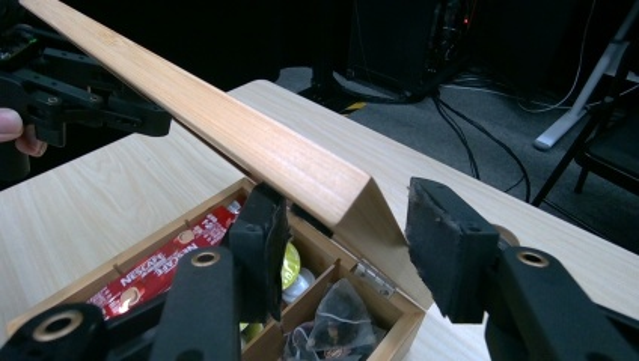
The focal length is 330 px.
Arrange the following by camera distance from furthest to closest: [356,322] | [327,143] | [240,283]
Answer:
[327,143], [356,322], [240,283]

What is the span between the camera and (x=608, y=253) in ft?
1.218

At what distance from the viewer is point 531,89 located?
5.244 feet

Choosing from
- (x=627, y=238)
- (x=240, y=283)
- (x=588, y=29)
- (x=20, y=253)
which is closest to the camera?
(x=240, y=283)

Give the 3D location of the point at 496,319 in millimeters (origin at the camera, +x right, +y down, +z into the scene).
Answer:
(37, 29, 67)

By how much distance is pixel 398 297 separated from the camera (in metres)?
0.259

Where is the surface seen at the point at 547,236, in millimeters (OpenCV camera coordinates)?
(274, 68, 389)

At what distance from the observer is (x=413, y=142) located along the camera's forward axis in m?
1.582

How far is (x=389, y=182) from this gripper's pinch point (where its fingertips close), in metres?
0.362

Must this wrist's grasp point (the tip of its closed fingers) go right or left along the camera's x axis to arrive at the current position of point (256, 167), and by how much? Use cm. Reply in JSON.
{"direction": "left", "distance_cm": 2.3}

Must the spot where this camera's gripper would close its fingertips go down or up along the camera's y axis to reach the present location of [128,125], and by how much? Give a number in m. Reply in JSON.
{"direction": "up", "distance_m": 0.044}

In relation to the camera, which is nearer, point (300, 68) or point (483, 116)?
point (483, 116)

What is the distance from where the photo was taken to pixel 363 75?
1.868m

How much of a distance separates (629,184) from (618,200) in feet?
2.015

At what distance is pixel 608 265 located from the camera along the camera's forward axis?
359 mm

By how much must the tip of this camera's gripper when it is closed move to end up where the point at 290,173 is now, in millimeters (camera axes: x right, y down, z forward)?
(-15, -8, -43)

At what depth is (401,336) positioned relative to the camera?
0.237m

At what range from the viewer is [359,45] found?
1737mm

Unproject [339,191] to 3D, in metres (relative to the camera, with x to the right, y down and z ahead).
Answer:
(0.004, 0.002, 0.066)

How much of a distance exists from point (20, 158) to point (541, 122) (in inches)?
78.91

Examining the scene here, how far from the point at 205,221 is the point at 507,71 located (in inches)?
74.55

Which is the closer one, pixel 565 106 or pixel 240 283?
pixel 240 283

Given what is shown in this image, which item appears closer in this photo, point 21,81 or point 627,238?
point 21,81

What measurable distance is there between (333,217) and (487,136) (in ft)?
5.776

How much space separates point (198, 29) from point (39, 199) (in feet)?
3.108

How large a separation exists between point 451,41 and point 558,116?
0.698 metres

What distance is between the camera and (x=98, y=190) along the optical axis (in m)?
0.466
